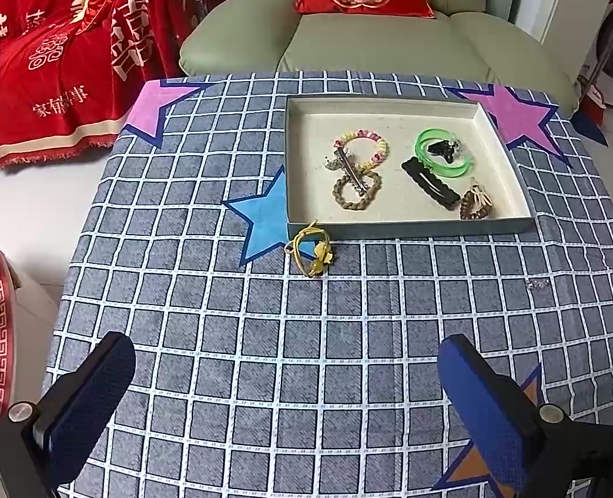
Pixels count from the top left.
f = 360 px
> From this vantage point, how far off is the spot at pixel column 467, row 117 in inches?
11.3 inches
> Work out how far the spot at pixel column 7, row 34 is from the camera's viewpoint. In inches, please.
37.3 inches
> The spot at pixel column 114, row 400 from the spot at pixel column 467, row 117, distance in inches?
12.8 inches
